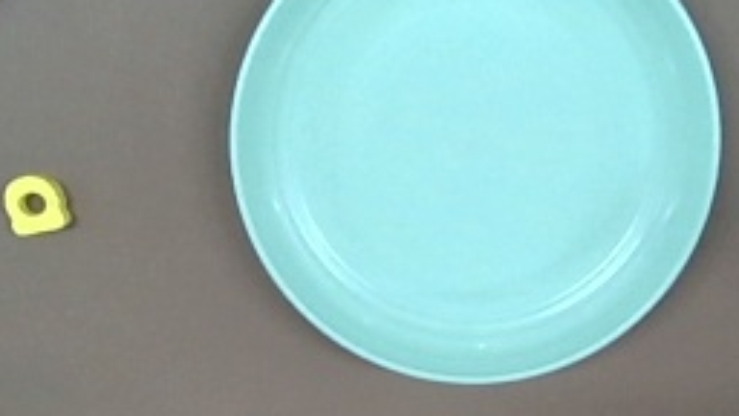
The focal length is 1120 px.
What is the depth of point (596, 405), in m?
0.514
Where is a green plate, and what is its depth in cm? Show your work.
Location: (471, 143)
Endpoints: (229, 140), (720, 140)
Apparent span = 720 - 229 = 491 px
Physical span ≈ 19.8 cm
Distance = focal length · physical span / apparent span = 1120 · 19.8 / 491 = 45.2 cm
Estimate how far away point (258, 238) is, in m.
0.465
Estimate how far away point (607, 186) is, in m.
0.477
